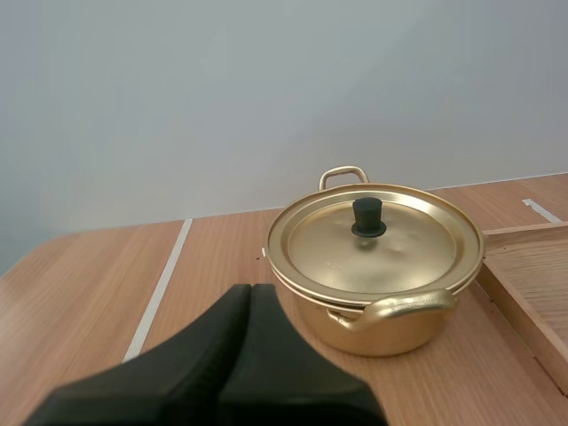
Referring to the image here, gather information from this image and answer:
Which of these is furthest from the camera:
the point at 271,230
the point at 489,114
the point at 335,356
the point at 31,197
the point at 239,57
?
the point at 31,197

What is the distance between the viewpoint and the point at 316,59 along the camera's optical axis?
1.305ft

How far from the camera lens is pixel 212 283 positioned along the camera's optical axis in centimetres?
36.8

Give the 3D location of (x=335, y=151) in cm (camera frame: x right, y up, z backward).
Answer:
(6.0, 8.1, -45.9)

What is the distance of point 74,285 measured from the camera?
0.392 m

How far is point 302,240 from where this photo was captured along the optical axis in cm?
29.1

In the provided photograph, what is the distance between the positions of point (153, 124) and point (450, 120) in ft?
1.242

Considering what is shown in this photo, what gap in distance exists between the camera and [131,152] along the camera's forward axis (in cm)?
45.0

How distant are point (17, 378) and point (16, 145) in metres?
0.300

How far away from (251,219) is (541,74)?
0.406 meters

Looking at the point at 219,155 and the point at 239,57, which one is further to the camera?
the point at 219,155

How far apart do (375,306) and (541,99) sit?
40.5 centimetres

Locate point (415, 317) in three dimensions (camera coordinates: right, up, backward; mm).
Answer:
(81, -68, -223)

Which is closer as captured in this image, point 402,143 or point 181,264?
point 181,264

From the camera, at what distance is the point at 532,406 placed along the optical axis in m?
0.220

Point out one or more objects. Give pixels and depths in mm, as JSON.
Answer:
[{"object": "black knob", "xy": [368, 216], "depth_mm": 268}, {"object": "gold pot", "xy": [377, 284], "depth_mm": 234}]

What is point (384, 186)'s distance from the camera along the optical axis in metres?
0.345

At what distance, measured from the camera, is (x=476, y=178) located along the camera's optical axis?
19.17 inches
